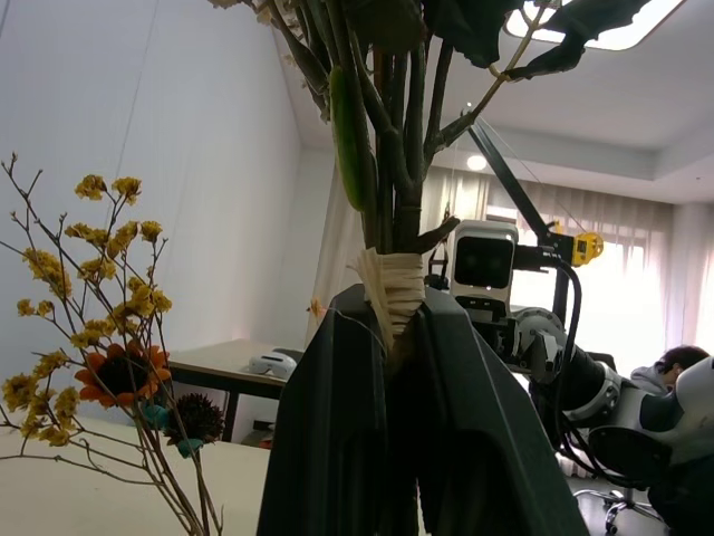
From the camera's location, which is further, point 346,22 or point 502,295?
point 502,295

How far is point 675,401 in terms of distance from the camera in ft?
1.148

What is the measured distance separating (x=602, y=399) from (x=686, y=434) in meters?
0.060

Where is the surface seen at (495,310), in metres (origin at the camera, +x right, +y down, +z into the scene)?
(0.096, 0.028, 0.301)

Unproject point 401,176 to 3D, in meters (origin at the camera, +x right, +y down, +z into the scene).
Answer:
(0.008, -0.017, 0.080)

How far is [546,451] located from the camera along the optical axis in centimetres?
5.9

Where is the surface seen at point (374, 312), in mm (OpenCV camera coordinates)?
(3, 7, 76)

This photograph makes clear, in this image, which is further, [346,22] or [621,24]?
[621,24]

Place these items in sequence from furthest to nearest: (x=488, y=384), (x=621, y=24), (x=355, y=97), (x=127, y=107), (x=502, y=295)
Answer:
(x=127, y=107) > (x=502, y=295) > (x=621, y=24) > (x=355, y=97) > (x=488, y=384)

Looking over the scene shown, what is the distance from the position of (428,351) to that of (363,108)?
47 mm

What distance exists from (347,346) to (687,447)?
1.296 feet

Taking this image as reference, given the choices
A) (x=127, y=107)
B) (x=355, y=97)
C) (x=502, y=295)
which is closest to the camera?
(x=355, y=97)

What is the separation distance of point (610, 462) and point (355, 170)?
40.2 cm

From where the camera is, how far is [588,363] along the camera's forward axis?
36.8 cm

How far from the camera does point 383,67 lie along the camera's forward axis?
86mm

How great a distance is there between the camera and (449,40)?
93mm

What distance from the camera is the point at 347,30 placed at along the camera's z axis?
0.270ft

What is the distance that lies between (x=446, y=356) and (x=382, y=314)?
14mm

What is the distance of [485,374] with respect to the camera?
65 mm

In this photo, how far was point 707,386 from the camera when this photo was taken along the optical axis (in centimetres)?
33.0

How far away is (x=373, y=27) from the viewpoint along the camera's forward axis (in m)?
0.082

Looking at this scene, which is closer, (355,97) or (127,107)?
(355,97)
